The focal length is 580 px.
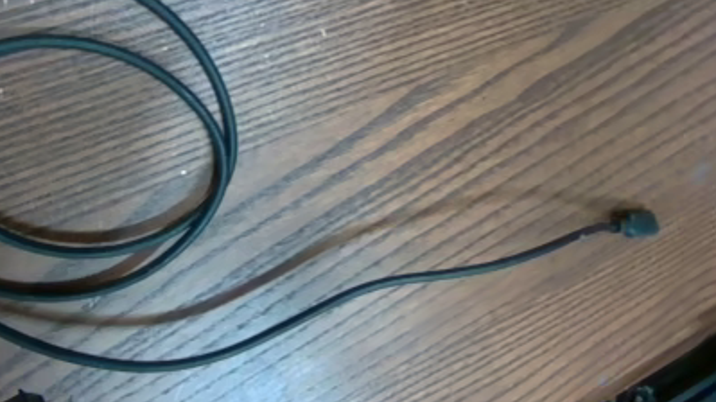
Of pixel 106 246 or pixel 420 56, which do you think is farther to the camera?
pixel 420 56

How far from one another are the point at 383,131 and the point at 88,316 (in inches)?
4.97

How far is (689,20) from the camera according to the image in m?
0.27

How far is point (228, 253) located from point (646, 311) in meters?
0.23

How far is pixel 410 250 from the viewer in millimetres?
245

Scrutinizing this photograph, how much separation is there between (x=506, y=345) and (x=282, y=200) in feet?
0.45

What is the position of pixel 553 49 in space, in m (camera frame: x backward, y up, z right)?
(-0.246, 0.063, 0.081)

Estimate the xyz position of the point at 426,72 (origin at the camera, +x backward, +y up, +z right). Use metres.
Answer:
(-0.226, 0.049, 0.026)

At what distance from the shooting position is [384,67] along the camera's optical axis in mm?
218

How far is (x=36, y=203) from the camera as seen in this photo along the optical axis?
0.18 meters

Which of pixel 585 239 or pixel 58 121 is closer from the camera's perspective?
pixel 58 121

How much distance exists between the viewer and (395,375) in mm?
260

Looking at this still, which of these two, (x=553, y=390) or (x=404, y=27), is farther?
(x=553, y=390)

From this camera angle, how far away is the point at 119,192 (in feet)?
0.63

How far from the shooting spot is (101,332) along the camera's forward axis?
0.20 meters

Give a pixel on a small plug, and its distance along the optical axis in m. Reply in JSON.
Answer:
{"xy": [636, 225], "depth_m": 0.282}

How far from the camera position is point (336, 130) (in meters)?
0.22

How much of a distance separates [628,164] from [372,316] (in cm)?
14.3
